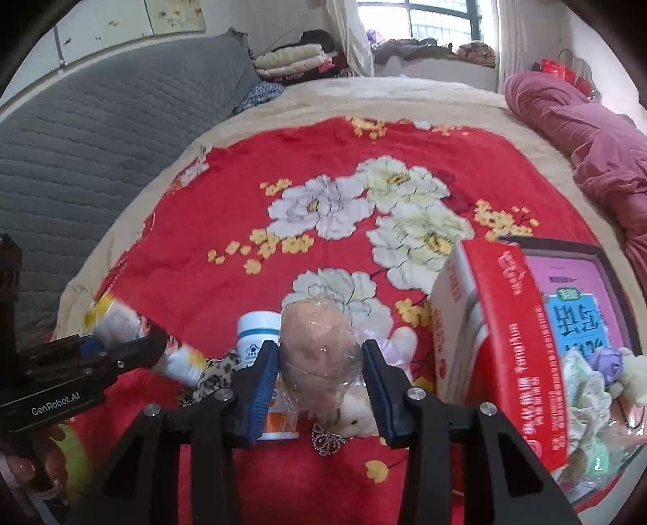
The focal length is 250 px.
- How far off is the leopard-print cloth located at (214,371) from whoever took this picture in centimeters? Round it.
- The depth is 17 cm.
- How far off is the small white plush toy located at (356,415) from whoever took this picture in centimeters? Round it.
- The depth is 16 cm.
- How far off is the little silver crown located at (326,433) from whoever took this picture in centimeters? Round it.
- The depth is 16 cm.
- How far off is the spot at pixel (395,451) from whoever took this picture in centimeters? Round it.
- The depth is 15 cm.
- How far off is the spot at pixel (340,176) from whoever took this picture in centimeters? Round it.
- The depth is 39 cm.
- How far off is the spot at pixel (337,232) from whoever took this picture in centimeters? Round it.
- The depth is 31 cm.
